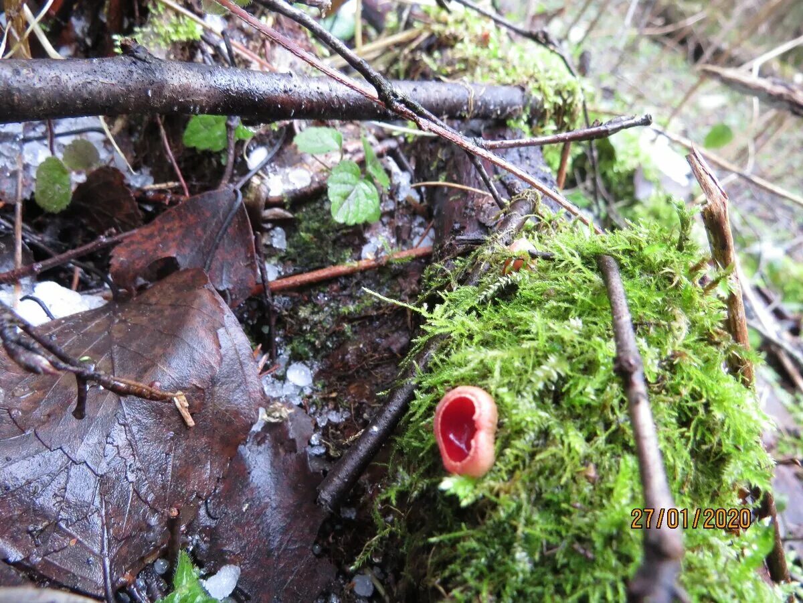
The estimated width of the wet fallen leaf at <192, 246> is 45 millimetres.
The true width of the fallen branch at <734, 321> is 9 millimetres.
At its longest, the scarlet elf cup mushroom measures roughly 20 millimetres.
From the image, the width of the scarlet elf cup mushroom is estimated at 13 millimetres.
Depth-wise, of the scarlet elf cup mushroom and the wet fallen leaf at <192, 246>, the nearer is the scarlet elf cup mushroom.
